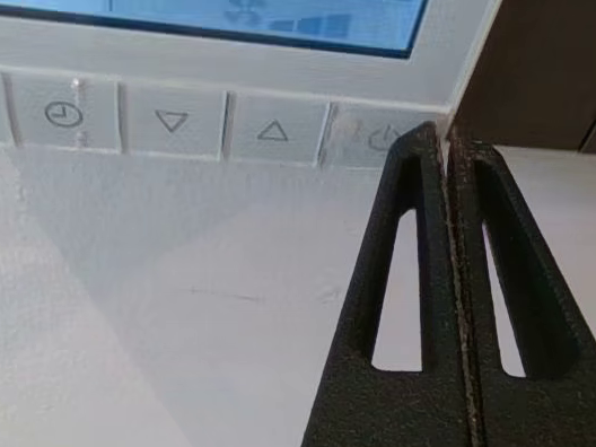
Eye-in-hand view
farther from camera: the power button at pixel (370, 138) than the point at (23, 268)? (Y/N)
N
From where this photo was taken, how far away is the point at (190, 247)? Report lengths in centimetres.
16.7 cm
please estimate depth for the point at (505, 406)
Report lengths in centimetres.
8.0 cm
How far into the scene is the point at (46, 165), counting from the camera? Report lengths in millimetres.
146 mm
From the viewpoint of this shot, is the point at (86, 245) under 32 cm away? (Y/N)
Y
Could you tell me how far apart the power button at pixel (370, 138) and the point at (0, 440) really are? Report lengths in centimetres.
16.3 cm
